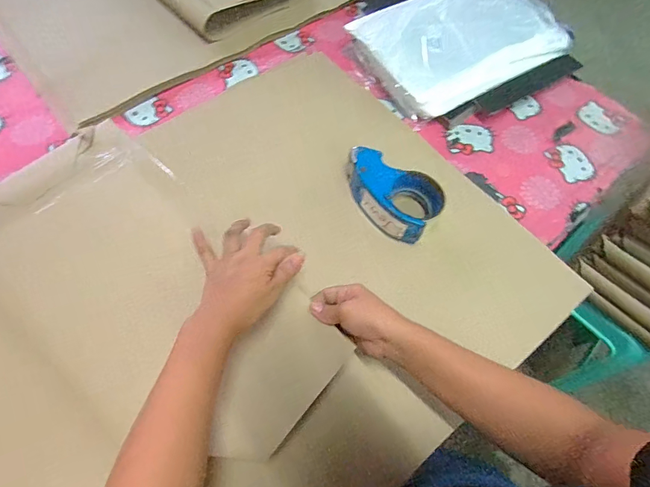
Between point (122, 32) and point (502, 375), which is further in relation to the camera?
point (122, 32)

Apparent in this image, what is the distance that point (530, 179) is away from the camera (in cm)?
60.8

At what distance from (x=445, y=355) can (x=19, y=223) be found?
546 mm

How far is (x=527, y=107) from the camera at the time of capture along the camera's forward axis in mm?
687

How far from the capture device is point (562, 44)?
0.69m

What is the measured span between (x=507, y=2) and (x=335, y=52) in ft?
1.14

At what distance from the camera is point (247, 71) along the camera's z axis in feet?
2.29

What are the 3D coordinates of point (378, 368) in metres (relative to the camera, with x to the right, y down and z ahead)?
(0.066, 0.153, 0.455)

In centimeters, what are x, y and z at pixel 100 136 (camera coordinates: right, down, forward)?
(-32.7, -15.5, 53.8)

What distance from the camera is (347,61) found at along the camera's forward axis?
69.8 centimetres

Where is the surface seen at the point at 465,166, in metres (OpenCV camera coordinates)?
(0.233, -0.128, 0.619)

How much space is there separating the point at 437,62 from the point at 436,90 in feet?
0.17

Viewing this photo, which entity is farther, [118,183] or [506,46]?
[506,46]

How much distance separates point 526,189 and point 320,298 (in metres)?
0.40

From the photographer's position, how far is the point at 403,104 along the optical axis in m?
0.65

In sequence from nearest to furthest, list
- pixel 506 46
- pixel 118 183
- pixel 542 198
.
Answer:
pixel 118 183, pixel 542 198, pixel 506 46

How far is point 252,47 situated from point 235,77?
105 millimetres

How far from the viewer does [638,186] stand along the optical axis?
0.60m

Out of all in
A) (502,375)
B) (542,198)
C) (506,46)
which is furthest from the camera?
(506,46)

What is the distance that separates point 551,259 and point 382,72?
0.41 m

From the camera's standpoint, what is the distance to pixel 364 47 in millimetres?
671

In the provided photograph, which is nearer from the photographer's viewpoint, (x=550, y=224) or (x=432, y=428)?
(x=432, y=428)

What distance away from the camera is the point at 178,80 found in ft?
2.23
